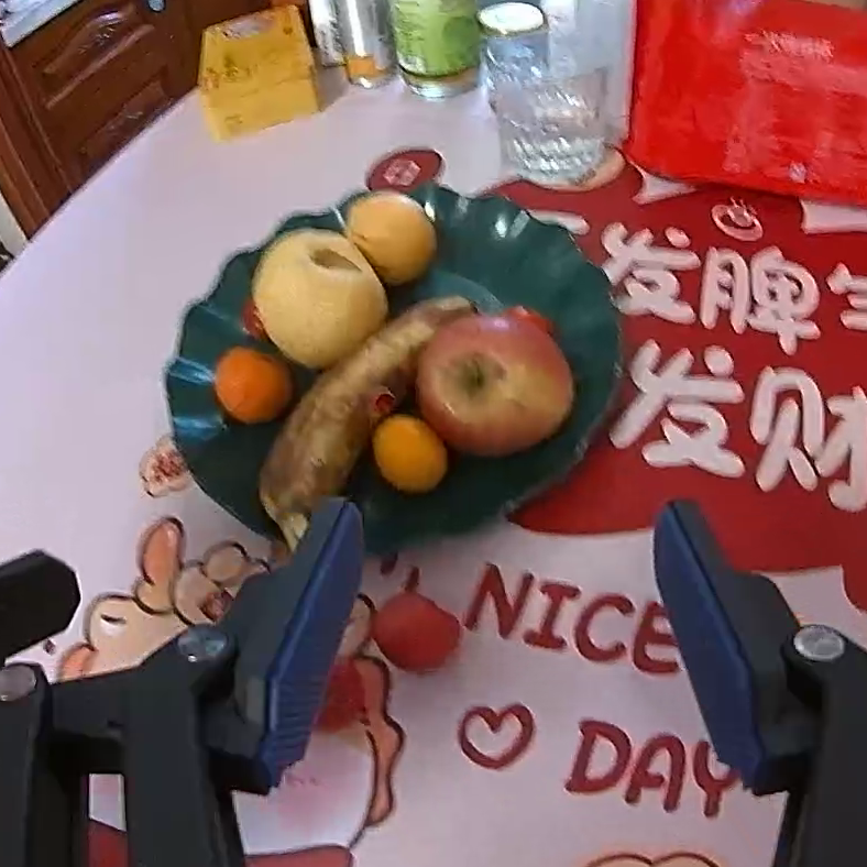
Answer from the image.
> which direction does the red apple at (495, 381) need to be dragged to reach the large yellow pear at (318, 292), right or left?
left
> In the robot's view, is the red apple at (495, 381) wider than 40 millimeters? (Y/N)
Y
> For the large yellow pear at (318, 292), the stationary target, which direction must the green plate at (502, 258) be moved horizontally in the image?
left
